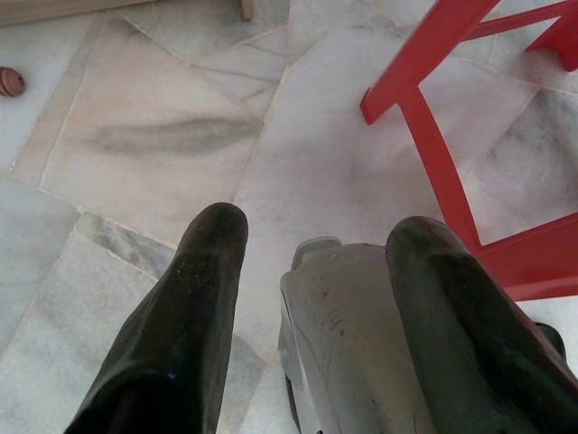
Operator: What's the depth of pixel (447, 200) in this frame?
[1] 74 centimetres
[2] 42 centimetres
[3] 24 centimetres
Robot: 2
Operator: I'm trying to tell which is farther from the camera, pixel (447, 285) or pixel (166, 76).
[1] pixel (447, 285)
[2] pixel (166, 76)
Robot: 2
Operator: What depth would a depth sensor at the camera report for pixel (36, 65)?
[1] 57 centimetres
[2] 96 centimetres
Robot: 1
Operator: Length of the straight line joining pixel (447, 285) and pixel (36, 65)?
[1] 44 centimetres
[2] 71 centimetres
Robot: 2
